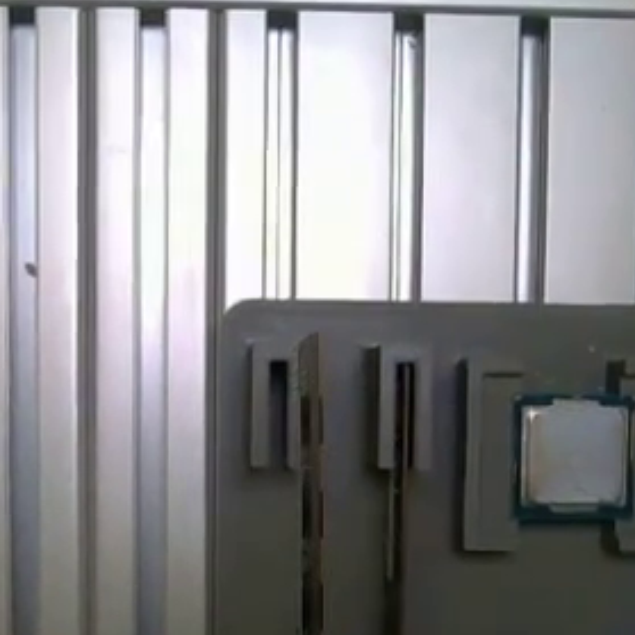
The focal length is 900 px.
Edge to edge, the small square silver processor spans 3.3 cm.
The z-distance from the camera to the small square silver processor is 26.2 cm.
